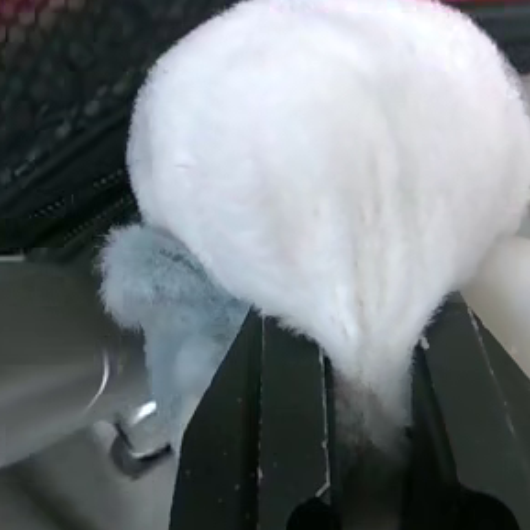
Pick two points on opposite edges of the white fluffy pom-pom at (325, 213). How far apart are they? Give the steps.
Real size ≈ 4.6 cm
Edge pixels: (140, 207), (521, 220)
Size in pixels = √((521 - 140)² + (220 - 207)²) = 381 px
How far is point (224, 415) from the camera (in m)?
0.068
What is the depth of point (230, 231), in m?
0.075
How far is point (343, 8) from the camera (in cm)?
8.4
